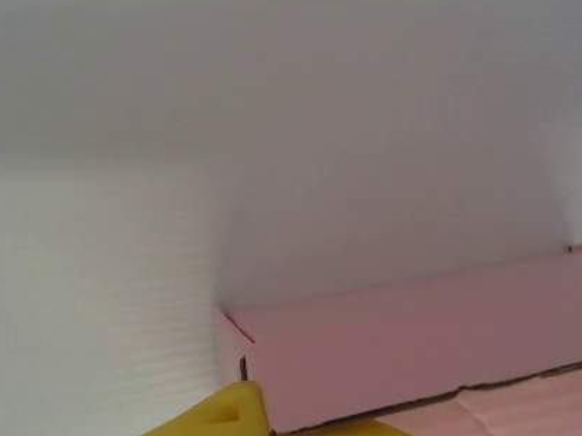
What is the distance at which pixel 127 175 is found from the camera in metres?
0.20

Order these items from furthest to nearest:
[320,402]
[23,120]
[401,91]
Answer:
[401,91] > [23,120] > [320,402]

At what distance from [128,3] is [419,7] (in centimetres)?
11.3

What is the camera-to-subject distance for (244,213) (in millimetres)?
210

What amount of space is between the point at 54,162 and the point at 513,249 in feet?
0.60

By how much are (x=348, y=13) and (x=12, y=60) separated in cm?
12.7

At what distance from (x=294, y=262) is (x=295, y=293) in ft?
0.04

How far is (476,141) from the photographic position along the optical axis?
22.6 cm

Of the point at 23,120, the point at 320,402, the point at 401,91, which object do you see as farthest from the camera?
the point at 401,91

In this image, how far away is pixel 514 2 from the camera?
0.23 meters

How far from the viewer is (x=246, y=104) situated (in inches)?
8.25

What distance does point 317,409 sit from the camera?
3.10 inches

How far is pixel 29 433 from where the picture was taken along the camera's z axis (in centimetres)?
19.6

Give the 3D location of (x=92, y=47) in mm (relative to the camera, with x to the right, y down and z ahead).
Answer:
(-72, -62, 199)

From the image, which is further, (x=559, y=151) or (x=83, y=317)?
(x=559, y=151)

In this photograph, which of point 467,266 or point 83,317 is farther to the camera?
point 467,266

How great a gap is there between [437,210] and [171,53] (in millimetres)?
120

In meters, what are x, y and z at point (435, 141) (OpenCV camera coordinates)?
(0.057, -0.031, 0.223)

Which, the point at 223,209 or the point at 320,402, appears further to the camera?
the point at 223,209

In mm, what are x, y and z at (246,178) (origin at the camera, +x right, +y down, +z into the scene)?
(-17, -15, 210)

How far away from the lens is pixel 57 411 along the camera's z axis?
0.649ft

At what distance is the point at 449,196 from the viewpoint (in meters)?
0.22
